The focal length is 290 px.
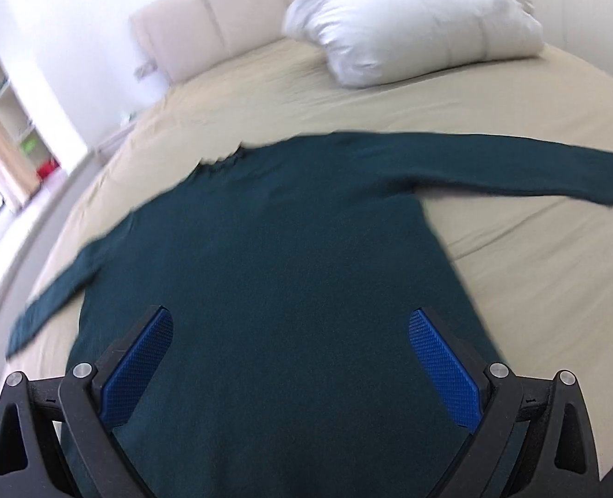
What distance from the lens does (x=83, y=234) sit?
1.731 ft

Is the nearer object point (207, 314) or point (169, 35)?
point (207, 314)

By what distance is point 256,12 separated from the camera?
1196 millimetres

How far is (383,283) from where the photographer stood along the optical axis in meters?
0.255

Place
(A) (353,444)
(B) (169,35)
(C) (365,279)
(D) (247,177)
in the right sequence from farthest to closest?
(B) (169,35), (D) (247,177), (C) (365,279), (A) (353,444)

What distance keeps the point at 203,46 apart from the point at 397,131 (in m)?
1.565

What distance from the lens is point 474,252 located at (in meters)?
0.252

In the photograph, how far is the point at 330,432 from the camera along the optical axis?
183 mm

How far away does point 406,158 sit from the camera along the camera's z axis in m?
0.367

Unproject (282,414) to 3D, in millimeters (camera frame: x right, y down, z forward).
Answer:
(-18, 134, 201)

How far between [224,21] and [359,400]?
1.846 m

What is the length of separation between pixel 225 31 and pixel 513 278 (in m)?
1.805

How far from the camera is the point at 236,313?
0.909 feet

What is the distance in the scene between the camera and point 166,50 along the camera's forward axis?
1.312 metres

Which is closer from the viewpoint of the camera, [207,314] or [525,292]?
[525,292]

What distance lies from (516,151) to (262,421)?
17.95 inches

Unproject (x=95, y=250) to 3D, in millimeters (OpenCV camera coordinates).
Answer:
(-416, 8, 449)

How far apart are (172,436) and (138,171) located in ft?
2.199

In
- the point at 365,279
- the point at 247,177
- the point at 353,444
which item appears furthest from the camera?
the point at 247,177

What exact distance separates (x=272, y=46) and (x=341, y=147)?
1422 millimetres

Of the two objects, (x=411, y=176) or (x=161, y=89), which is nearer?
(x=411, y=176)

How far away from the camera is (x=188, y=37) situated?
1270 mm

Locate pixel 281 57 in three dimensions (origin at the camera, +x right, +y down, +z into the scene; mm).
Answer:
(-111, -921, 1144)
